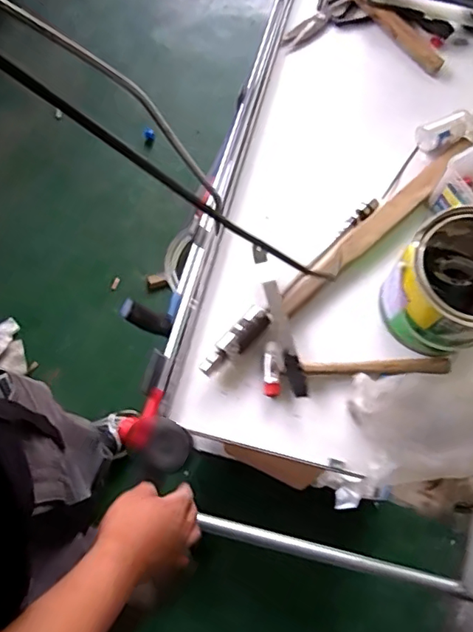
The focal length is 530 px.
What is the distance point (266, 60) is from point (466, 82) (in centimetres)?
35.1

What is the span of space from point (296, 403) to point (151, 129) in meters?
1.18

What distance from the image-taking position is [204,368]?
73.6 centimetres

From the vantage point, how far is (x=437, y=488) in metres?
0.69

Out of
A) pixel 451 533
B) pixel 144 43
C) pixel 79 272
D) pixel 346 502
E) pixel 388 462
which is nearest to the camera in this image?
pixel 388 462

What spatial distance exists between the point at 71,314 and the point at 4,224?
14.42 inches

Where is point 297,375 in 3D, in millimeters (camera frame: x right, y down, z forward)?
(85, 83, 736)

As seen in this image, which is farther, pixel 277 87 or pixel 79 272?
pixel 79 272

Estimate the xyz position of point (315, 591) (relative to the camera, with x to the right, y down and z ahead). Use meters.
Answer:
(0.198, 0.689, 1.307)

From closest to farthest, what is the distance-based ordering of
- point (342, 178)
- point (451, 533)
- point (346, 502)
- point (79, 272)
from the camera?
point (342, 178), point (346, 502), point (451, 533), point (79, 272)

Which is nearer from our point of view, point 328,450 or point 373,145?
point 328,450

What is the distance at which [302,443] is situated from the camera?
0.73 m

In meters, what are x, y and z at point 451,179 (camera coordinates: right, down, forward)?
(0.305, -0.193, 0.751)

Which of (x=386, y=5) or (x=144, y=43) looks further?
(x=144, y=43)

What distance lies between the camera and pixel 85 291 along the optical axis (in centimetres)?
155.3

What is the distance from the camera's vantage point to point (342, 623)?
126.6 cm

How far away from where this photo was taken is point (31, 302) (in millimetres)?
1537

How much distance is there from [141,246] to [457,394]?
1.08m

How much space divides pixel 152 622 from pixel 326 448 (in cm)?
85.0

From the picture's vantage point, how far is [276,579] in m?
1.34

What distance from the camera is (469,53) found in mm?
929

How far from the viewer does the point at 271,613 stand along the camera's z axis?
4.267ft

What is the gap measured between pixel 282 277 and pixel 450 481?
36.2 cm
